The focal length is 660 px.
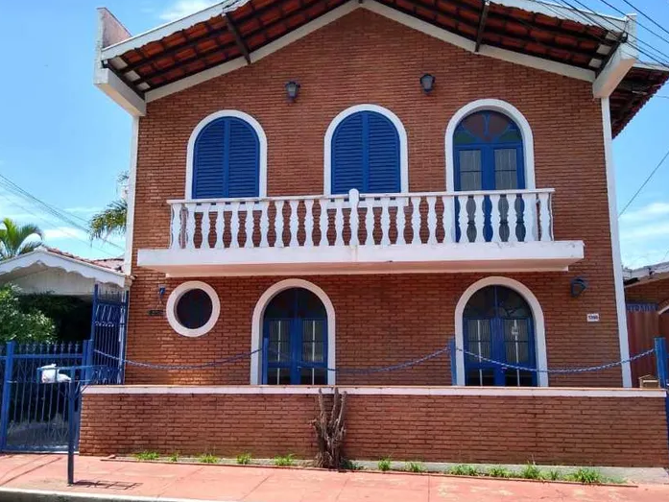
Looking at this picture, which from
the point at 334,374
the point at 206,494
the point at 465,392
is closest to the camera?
the point at 206,494

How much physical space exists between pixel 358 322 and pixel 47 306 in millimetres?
5967

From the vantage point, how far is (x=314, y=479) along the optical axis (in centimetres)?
826

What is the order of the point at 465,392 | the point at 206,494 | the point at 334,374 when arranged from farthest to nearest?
the point at 334,374, the point at 465,392, the point at 206,494

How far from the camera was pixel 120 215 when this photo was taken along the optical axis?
1864cm

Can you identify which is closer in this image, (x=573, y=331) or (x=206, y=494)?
(x=206, y=494)

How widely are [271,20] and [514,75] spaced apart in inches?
166

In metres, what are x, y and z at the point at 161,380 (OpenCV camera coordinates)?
(-2.78, 2.09, 10.74)

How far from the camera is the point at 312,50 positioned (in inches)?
452

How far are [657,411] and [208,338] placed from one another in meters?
6.65

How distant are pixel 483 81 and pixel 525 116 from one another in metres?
0.93

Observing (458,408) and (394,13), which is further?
(394,13)

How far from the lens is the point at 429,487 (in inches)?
312

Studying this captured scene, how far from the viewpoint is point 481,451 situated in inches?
342

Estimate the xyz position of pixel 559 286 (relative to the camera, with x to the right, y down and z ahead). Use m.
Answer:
(3.49, 0.55, 10.17)

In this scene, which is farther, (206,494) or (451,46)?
(451,46)

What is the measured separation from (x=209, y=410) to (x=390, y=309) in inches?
124

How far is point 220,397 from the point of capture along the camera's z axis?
30.5 ft

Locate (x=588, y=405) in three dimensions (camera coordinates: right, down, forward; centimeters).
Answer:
(331, 201, 856)

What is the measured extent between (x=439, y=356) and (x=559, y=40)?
17.5 feet

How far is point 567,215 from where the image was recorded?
10.4 metres

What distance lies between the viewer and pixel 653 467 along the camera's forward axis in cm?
831

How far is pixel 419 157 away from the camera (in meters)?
10.8
